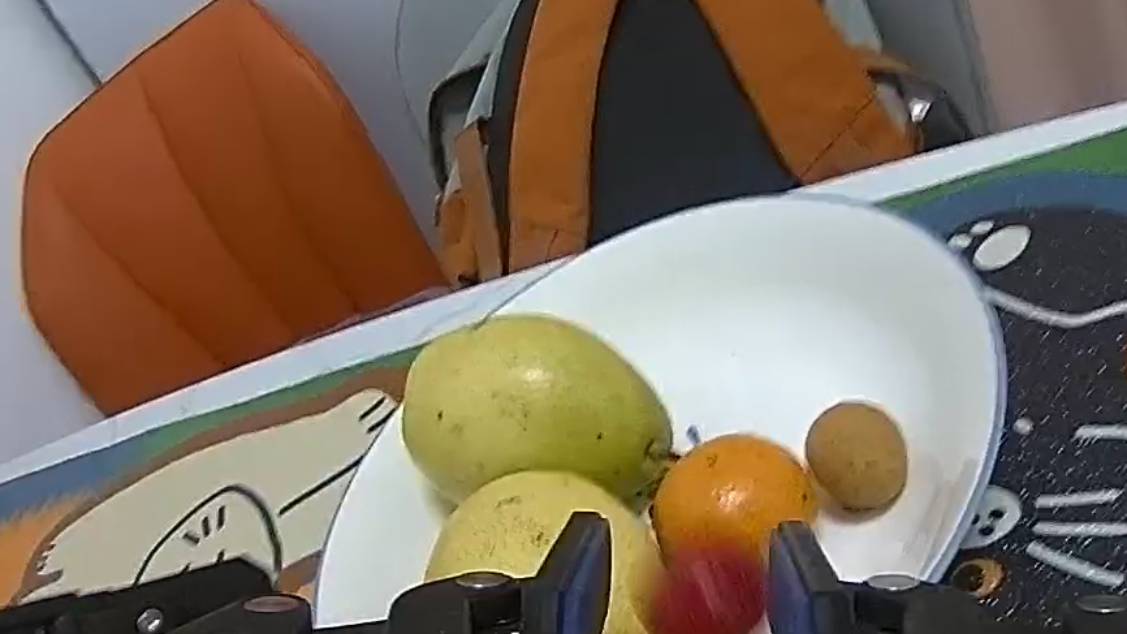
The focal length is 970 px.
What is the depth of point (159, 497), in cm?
45.2
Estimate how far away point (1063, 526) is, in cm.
21.9
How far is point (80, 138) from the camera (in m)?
0.98
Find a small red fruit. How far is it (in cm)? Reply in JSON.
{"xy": [708, 594], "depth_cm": 20.9}
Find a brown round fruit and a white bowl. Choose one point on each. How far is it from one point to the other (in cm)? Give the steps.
Brown round fruit: pixel (853, 441), depth ≈ 23.4 cm
White bowl: pixel (759, 311), depth ≈ 30.5 cm
Offset in the image plane ≈ 3.6 cm
Depth offset = 30.5 - 23.4 = 7.1 cm
Total distance = sqrt(offset in the image plane^2 + depth offset^2) = sqrt(3.6^2 + 7.1^2) = 8.0 cm
